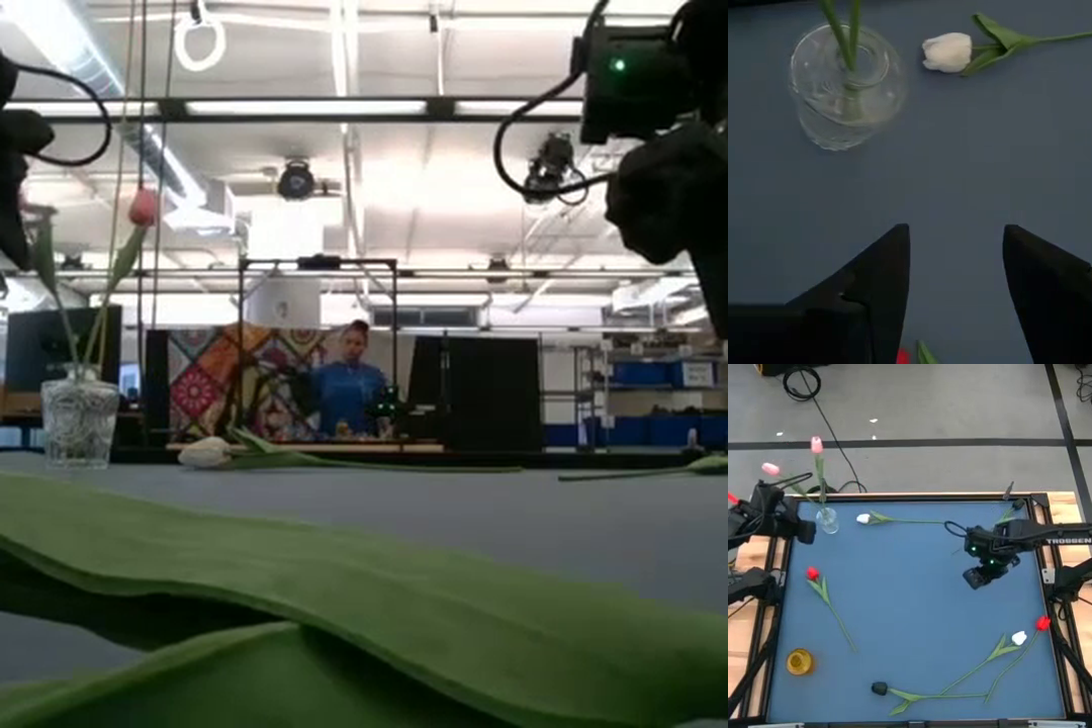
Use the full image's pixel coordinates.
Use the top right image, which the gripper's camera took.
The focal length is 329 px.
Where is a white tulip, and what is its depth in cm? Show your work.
Position in the image: (947, 53)
Edges: (923, 52), (970, 52)
Apparent span = 970 - 923 = 47 px
True span ≈ 4.3 cm
Distance = focal length × true span / apparent span = 329 × 4.3 / 47 = 30.1 cm
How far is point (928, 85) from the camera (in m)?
0.298
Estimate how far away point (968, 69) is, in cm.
31.4
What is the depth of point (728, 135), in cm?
22.8
